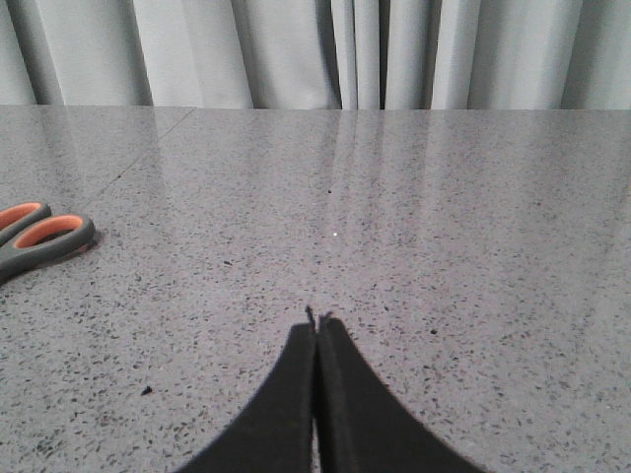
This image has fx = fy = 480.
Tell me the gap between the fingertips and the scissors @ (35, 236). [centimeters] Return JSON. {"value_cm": 26.0}
